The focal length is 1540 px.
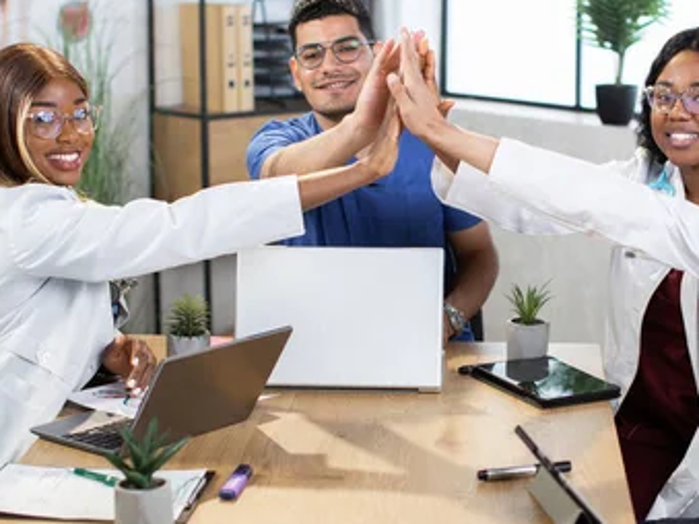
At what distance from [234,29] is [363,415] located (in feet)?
9.86

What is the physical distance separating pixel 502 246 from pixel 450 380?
259cm

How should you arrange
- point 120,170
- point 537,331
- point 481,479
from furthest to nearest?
point 120,170 > point 537,331 > point 481,479

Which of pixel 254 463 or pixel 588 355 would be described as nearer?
pixel 254 463

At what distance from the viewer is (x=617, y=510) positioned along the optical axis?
2.18 meters

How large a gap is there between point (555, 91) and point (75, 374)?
3172 mm

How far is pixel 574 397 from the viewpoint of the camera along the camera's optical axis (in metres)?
2.67

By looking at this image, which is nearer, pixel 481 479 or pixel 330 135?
pixel 481 479

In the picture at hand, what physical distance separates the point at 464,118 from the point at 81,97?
2.77 m

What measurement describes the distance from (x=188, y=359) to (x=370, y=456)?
0.33m

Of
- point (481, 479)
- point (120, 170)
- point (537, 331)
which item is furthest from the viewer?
point (120, 170)

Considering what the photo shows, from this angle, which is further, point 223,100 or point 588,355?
point 223,100

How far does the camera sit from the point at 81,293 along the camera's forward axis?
281cm

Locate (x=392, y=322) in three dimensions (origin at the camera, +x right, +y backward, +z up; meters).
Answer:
(0.08, -2.70, -0.11)

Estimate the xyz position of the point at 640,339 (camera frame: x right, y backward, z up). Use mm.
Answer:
(568, -2978, -152)

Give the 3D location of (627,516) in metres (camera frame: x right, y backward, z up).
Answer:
(0.39, -2.16, -0.36)

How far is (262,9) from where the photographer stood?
576 cm

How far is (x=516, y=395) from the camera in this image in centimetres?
272

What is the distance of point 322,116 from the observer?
3.32 metres

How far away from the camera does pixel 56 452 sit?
2.46 m

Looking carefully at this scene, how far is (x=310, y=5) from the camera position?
130 inches

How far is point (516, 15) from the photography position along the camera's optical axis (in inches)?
223

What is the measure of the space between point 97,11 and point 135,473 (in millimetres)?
3576
